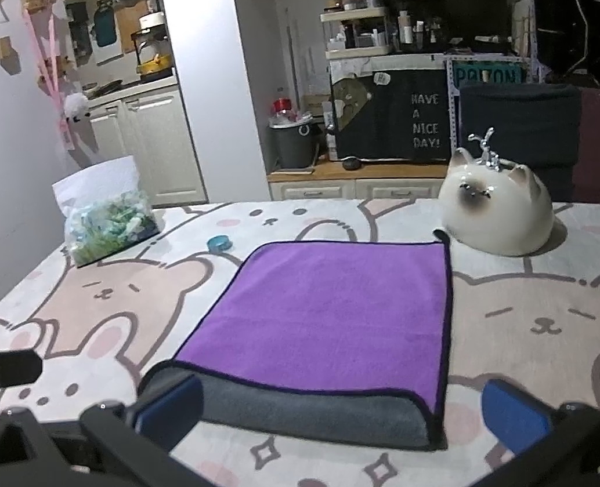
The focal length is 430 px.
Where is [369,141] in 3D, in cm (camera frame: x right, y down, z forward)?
(37.1, -56.1, 228.7)

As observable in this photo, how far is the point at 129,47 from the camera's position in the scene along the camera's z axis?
2754 mm

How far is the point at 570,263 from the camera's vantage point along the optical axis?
0.50m

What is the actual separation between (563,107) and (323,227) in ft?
3.03

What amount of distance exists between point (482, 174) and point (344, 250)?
221 millimetres

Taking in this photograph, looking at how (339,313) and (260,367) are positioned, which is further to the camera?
(339,313)

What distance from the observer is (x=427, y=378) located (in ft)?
1.25

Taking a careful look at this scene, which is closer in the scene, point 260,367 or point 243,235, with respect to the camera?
point 260,367

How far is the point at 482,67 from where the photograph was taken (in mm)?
1843

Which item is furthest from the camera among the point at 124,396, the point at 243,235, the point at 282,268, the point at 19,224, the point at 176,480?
the point at 19,224

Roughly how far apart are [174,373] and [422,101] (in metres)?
2.00

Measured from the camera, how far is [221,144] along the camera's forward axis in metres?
2.46

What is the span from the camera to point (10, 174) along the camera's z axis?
3.273ft

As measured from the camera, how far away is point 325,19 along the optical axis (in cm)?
202.3

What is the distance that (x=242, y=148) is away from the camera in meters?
2.42

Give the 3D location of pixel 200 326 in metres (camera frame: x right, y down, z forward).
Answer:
(-0.124, 0.100, 0.516)

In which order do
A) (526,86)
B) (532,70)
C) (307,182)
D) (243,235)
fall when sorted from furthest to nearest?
(307,182) → (532,70) → (526,86) → (243,235)

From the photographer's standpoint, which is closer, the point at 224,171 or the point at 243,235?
the point at 243,235

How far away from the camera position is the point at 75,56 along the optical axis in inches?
115.88

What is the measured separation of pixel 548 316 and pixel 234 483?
373 mm

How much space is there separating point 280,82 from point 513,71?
4.483 ft

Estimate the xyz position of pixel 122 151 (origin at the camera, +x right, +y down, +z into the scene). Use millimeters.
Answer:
(-1203, -636, 2700)

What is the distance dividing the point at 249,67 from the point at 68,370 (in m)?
2.04
